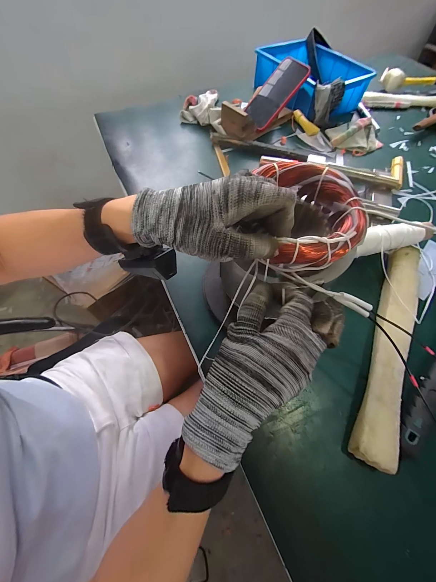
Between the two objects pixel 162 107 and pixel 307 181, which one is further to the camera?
pixel 162 107

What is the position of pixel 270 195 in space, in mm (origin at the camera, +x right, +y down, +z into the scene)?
(40, -72, 173)

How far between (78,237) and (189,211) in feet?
0.409

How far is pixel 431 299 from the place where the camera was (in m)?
0.367

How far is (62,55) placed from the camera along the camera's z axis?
1088 mm

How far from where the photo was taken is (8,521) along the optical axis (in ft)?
0.652

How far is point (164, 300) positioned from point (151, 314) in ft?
0.294

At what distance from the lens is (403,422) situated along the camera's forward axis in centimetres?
27.3

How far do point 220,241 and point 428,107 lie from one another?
0.923 meters

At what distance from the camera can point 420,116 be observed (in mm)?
663

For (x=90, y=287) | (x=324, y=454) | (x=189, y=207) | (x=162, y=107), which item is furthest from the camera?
(x=90, y=287)

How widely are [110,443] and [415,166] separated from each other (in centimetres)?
85.0

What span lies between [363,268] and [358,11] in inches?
70.23

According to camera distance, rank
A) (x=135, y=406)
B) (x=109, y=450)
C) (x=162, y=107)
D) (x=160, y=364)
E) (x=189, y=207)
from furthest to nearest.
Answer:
(x=162, y=107)
(x=160, y=364)
(x=135, y=406)
(x=109, y=450)
(x=189, y=207)

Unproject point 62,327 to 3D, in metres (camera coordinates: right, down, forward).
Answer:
(-0.352, 0.082, 0.517)

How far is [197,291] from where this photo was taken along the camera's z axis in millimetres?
409

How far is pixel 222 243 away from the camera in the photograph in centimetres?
18.2

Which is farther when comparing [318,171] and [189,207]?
[318,171]

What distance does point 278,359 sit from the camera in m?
0.162

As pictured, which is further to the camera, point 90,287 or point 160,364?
point 90,287

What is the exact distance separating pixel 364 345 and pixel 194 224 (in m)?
0.294

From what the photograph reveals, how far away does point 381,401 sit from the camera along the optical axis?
270mm

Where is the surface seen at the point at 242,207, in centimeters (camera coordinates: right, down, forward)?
(1.9, -6.4, 17.7)
